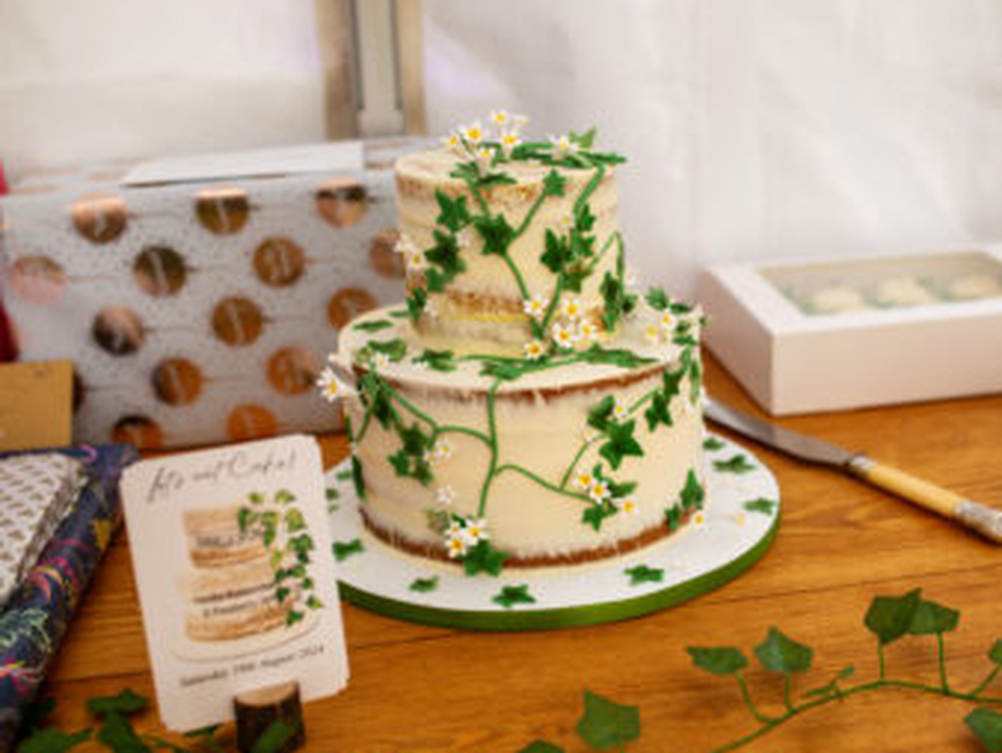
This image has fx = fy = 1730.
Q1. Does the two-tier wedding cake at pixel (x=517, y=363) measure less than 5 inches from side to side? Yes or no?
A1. No.

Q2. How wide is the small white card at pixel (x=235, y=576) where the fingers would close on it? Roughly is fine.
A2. 4 inches.

